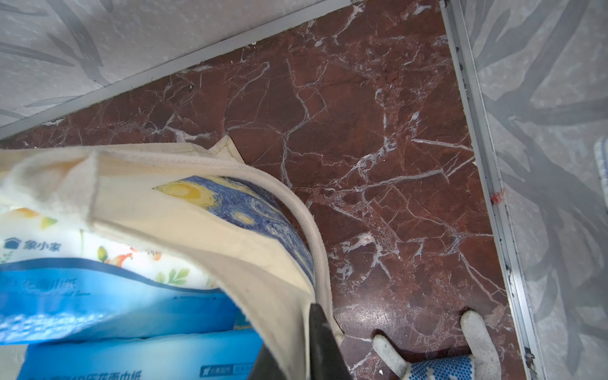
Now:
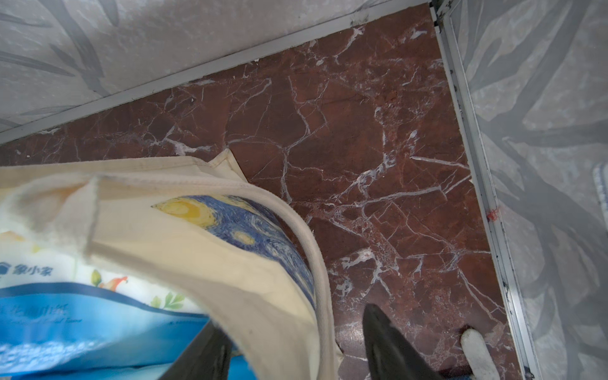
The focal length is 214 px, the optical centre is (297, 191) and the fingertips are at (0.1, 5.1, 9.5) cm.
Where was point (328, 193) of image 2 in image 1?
[328, 179]
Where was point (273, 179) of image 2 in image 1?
[273, 165]
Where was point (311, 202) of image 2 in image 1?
[311, 187]
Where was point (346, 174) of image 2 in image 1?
[346, 158]
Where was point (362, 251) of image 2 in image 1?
[362, 236]
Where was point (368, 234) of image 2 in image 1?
[368, 218]
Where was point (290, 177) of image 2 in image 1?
[290, 162]
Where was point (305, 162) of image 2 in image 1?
[304, 147]
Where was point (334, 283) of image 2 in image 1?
[334, 266]
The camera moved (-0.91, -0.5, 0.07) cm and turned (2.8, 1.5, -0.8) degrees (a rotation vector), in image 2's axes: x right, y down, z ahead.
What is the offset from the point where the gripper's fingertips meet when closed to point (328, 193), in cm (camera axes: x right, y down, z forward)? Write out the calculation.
Same point in image 1: (328, 179)
Lens distortion: small
Without the rotation = (328, 179) rotated by (-2.8, -1.5, 0.8) degrees = (322, 190)
Disparity in x = 322 - 328 = -6 px, too small to triangulate
Depth ≈ 34.0 cm
Right of the camera = (x - centre x) * depth / focal length = (328 - 297) * 34.0 / 214 = 4.9 cm
Down from the camera = (y - centre y) * depth / focal length = (193 - 191) * 34.0 / 214 = 0.3 cm
From the fingertips = (right, down, depth) - fingertips = (4.9, 0.3, 34.0) - (0.1, 5.1, 9.5) = (4.8, -4.8, 24.5) cm
Between the fingers? no
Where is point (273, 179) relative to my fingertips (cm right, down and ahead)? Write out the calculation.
Same point in image 1: (273, 165)
Lens distortion: small
Without the rotation = (273, 165) rotated by (-2.8, -1.5, 0.8) degrees = (268, 175)
Disparity in x = 268 - 273 = -5 px, too small to triangulate
Depth ≈ 34.9 cm
Right of the camera ≈ -3.9 cm
Down from the camera ≈ -1.8 cm
From the fingertips = (right, down, depth) - fingertips = (-3.9, -1.8, 34.9) - (0.1, 5.1, 9.5) = (-4.0, -6.9, 25.4) cm
Between the fingers? no
